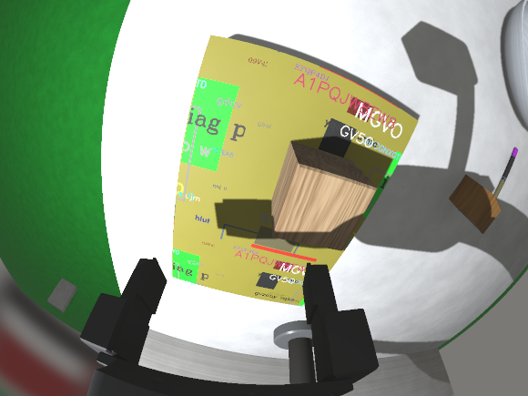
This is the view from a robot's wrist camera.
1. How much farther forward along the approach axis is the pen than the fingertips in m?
About 0.082 m.
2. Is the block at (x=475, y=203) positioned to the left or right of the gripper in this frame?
Right, I think.
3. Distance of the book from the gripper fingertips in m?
0.079 m away.
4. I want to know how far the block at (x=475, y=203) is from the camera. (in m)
The camera is 0.151 m from the block at (x=475, y=203).
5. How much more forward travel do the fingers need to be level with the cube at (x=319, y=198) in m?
0.017 m in the pointing direction.
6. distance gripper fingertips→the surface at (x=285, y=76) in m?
0.125 m from the fingertips.
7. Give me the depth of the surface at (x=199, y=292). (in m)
0.272 m or so.
